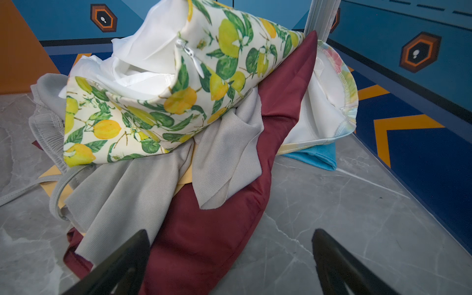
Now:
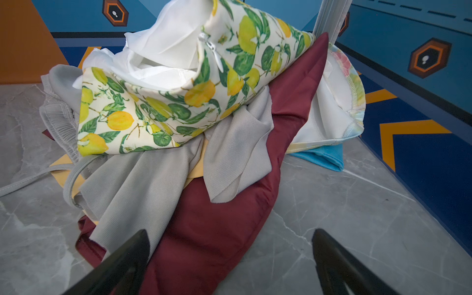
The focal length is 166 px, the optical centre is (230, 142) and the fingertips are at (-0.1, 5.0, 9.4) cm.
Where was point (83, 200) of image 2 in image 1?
[70, 213]
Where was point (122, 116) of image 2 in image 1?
[109, 124]
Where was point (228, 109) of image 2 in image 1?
[215, 114]
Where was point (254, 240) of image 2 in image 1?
[245, 246]
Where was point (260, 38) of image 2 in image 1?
[242, 41]
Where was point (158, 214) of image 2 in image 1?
[147, 222]
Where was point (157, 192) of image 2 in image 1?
[147, 200]
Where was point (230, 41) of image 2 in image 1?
[210, 46]
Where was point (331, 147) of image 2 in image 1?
[324, 146]
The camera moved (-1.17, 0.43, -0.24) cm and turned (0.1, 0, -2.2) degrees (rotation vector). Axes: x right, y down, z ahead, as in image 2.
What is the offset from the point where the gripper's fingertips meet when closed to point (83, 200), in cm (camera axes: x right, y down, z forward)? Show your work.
Same point in image 1: (70, 213)
Lens distortion: small
Without the rotation = (70, 213) rotated by (-0.1, 0, 2.2) degrees = (67, 207)
Disparity in x = 67 - 83 = -16 px
Pixels from centre = 67 - 230 = -163 px
Depth = (focal length * move right - pixels from centre * move ahead) / disparity = (166 * (-1.17) - (-163) * (-0.24)) / (-16) = (-194.22 - 39.12) / (-16) = -233.34 / (-16) = 14.6 cm
Right of the camera ~ -12.9 cm
Down from the camera ~ 4.8 cm
From the fingertips = (right, down, depth) - fingertips = (-12.9, 4.8, 14.6) - (-0.1, 5.0, 9.4) = (-12.8, -0.2, 5.2) cm
Between the fingers? no
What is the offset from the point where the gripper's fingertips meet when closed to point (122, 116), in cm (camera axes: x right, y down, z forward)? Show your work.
Same point in image 1: (109, 124)
Lens distortion: small
Without the rotation = (109, 124) rotated by (-0.1, 0, 2.2) degrees = (110, 120)
Disparity in x = 110 - 122 = -12 px
Pixels from centre = 110 - 230 = -120 px
Depth = (focal length * move right - pixels from centre * move ahead) / disparity = (166 * (-1.17) - (-120) * (-0.24)) / (-12) = (-194.22 - 28.8) / (-12) = -223.02 / (-12) = 18.6 cm
Right of the camera = (x - centre x) * depth / focal length = (122 - 230) * 18.6 / 166 = -12.1 cm
Down from the camera = (y - centre y) * depth / focal length = (116 - 142) * 18.6 / 166 = -2.9 cm
From the fingertips = (right, down, depth) - fingertips = (-12.1, -2.9, 18.6) - (-0.1, 5.0, 9.4) = (-12.0, -7.9, 9.2) cm
Between the fingers? no
